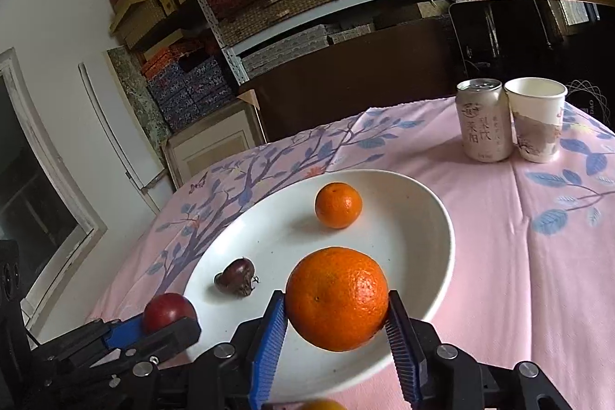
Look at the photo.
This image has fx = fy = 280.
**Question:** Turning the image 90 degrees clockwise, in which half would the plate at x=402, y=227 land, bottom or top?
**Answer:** Bottom

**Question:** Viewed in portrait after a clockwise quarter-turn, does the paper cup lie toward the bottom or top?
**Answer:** Bottom

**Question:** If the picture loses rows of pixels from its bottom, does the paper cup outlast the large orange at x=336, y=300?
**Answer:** Yes

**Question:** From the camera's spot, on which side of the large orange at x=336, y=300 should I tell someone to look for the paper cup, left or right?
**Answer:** Right

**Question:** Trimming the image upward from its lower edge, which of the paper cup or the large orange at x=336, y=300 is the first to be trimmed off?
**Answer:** The large orange

